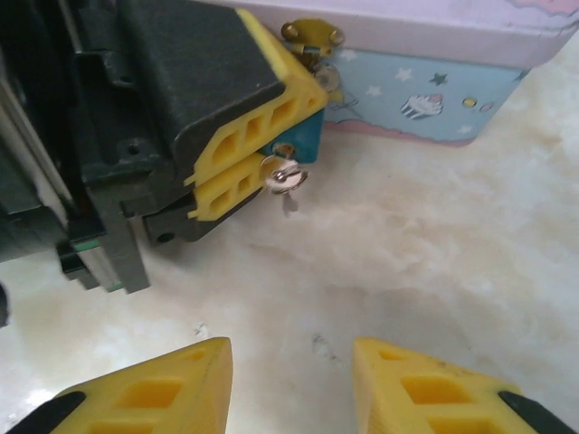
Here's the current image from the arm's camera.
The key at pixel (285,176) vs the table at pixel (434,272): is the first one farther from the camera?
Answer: No
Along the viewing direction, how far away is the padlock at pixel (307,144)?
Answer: Approx. 12.3 cm
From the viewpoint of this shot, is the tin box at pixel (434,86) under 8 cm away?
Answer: No
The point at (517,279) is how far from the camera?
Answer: Approx. 15.7 cm
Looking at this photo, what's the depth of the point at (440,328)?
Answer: Approx. 15.2 cm
